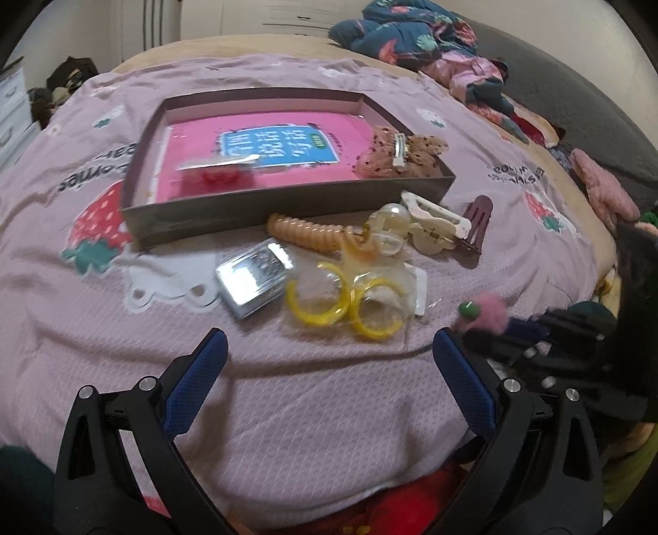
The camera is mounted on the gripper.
Query: Tell me how far into the scene the pink strawberry-print blanket seen at x=287, y=411 sits, measured from the camera. Roughly is fine.
Result: ~12cm
Query: Roughly how far is the shallow dark box seen at x=287, y=202 from the silver packet seen at x=253, y=275 in the actual scene? Roughly is fine.
Result: ~6cm
Query: Please compare the shallow dark box seen at x=287, y=202 and the lacy bow clip seen at x=401, y=154 and say which is nearer to the camera.
Result: The shallow dark box
Query: Is the silver packet seen at x=253, y=275 farther from the camera than the spot at x=213, y=160?
Result: No
Query: Guess how far the spot at x=214, y=294 is from the lens. Roughly is fine.
Result: ~15cm
Query: So how far away from us is the spot at x=123, y=171 in this picture? Roughly is fine.
Result: ~19cm
Query: For this photo, is the spot at x=340, y=96 or the spot at x=400, y=273 closer to the camera?
Result: The spot at x=400, y=273
